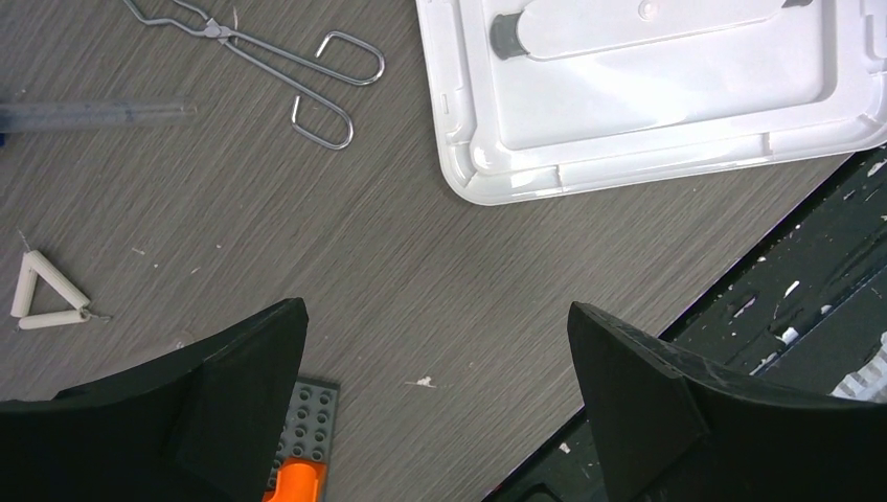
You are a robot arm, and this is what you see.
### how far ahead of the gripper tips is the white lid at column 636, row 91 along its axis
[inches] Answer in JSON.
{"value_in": 7.5}

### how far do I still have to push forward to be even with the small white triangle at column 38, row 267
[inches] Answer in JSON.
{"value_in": 5.2}

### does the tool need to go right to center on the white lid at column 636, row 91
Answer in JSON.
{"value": true}

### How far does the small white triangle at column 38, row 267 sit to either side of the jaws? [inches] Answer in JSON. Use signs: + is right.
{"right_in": -12.2}

